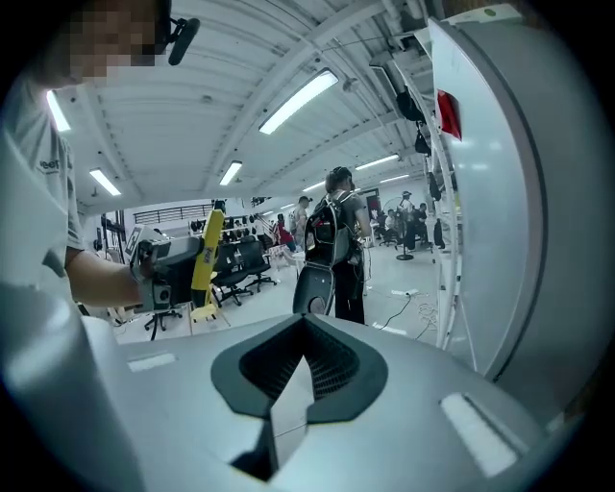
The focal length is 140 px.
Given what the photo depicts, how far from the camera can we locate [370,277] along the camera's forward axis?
8.301 ft

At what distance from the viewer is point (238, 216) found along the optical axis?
4207 millimetres

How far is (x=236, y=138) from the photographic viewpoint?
186.2cm

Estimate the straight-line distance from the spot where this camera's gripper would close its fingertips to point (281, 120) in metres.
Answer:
2.174

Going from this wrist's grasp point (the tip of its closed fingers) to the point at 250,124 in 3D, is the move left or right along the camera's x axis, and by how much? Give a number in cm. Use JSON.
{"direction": "left", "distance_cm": 79.0}

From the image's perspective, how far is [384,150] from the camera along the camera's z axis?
3363 millimetres

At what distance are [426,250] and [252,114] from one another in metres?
4.672

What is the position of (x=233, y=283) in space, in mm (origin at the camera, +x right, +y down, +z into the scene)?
(-1241, 675, 2275)

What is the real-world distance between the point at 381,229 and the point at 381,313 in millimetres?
3374

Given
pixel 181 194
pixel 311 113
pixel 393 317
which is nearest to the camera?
pixel 393 317

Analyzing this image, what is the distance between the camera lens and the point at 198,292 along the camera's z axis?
0.570ft

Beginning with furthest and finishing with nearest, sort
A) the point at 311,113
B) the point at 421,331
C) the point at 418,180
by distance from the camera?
the point at 418,180, the point at 311,113, the point at 421,331

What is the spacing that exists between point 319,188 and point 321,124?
7.258 ft

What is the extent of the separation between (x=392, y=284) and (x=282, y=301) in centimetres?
177.3

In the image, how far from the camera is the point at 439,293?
1.230 m

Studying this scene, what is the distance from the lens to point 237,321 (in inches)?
69.11

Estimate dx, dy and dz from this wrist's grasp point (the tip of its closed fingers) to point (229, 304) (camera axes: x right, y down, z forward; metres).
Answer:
(-1.376, 1.011, 2.193)

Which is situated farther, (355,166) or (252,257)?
(355,166)

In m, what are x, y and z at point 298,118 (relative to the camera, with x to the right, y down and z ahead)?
(-0.145, -2.064, 1.954)

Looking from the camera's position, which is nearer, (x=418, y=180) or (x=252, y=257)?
(x=252, y=257)

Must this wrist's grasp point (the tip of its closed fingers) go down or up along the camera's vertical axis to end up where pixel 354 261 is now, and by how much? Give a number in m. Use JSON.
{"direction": "down", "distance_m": 0.070}

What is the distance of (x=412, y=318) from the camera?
1248mm

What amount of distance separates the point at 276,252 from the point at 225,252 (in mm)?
1325

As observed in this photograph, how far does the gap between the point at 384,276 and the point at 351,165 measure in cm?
344.2

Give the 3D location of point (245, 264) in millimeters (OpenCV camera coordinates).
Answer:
(-1297, 432, 2913)

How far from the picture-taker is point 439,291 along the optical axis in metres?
1.250
